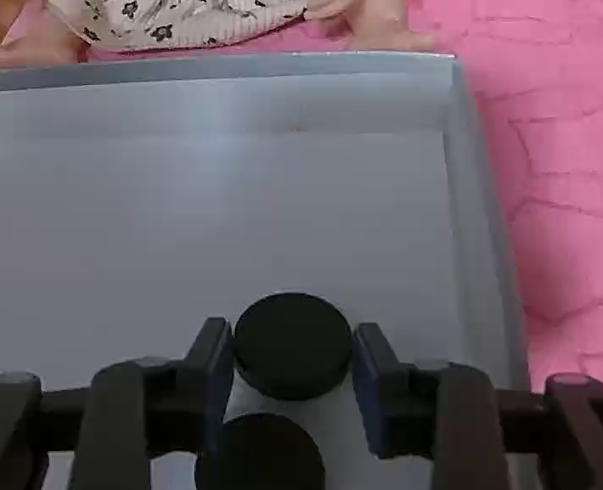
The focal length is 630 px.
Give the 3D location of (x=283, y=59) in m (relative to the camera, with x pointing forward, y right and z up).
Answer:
(0.218, -0.006, 0.066)

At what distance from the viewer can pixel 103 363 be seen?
0.182 meters

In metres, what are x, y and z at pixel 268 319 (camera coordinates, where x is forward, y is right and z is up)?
(0.181, -0.009, -0.022)

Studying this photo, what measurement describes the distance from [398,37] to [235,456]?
0.588ft

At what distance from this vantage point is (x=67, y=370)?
18.0 cm

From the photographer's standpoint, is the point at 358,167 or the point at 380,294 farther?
the point at 358,167

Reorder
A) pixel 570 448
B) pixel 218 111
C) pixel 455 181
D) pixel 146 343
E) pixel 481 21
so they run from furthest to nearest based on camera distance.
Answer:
pixel 481 21 > pixel 218 111 > pixel 455 181 > pixel 146 343 > pixel 570 448

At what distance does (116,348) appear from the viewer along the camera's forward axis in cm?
18.5

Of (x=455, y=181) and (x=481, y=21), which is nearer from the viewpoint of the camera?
(x=455, y=181)

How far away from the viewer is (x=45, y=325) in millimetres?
191

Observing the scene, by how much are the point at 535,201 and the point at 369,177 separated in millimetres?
60

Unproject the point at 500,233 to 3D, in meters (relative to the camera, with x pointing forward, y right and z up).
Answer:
(0.164, 0.053, 0.003)

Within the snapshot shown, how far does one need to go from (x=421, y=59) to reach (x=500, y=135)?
47mm

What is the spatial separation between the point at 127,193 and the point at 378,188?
89mm

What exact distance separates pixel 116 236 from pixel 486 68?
0.168 m

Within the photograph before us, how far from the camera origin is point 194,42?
0.275 m

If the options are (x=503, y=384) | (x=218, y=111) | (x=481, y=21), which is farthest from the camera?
(x=481, y=21)

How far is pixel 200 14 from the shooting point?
11.06 inches

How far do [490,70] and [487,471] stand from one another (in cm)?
22.3

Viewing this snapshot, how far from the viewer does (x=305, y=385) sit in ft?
0.552

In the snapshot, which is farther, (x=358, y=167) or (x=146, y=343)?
(x=358, y=167)

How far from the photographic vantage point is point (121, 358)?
18.3 cm

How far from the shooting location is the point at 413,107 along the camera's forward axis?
0.225m
